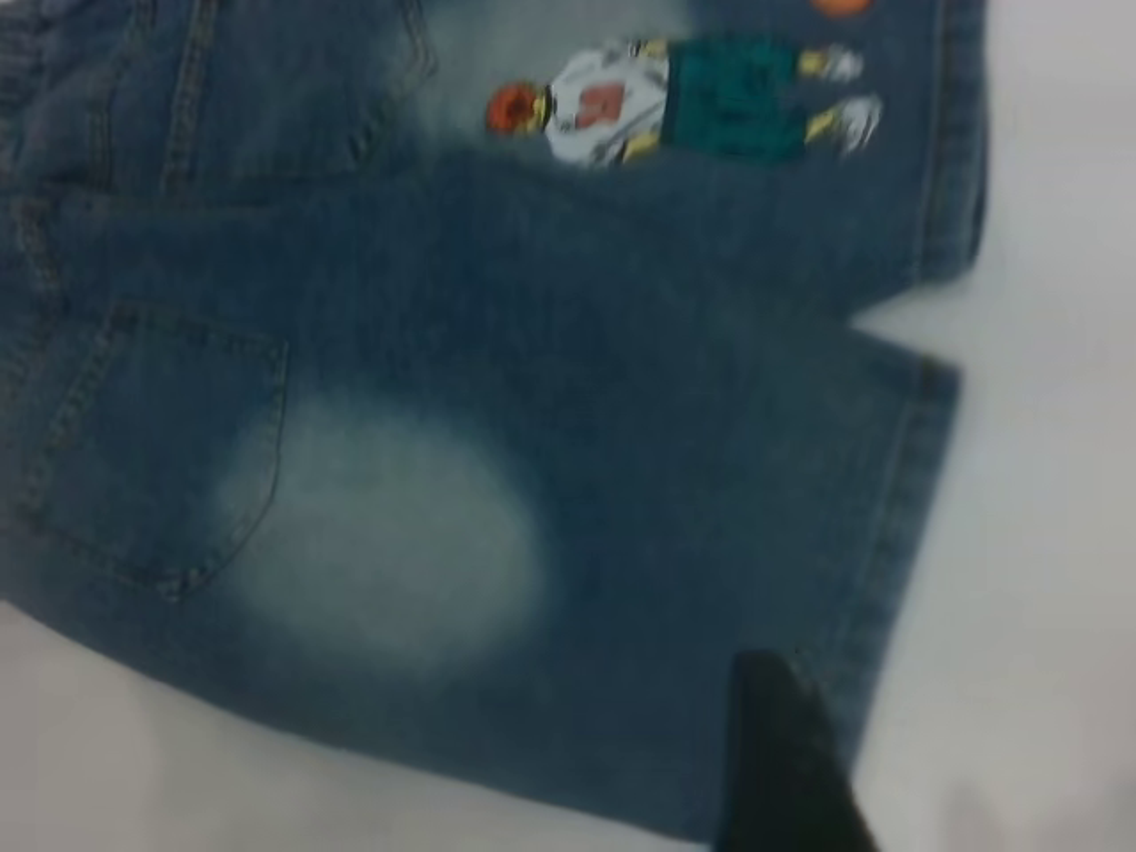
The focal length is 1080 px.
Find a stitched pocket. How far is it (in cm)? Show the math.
Location: (171, 389)
Opposite edges: (107, 572), (224, 328)
Span in pixels = √((224 − 107)² + (572 − 328)²) = 271 px
Real span ≈ 11.3 cm
Distance = focal length × real span ÷ span in pixels = 1080 × 11.3 ÷ 271 = 45.0 cm
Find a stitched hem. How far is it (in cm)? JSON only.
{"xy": [952, 208], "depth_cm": 39.8}
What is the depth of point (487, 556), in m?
0.402
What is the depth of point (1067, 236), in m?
0.382
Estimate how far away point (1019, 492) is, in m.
0.358
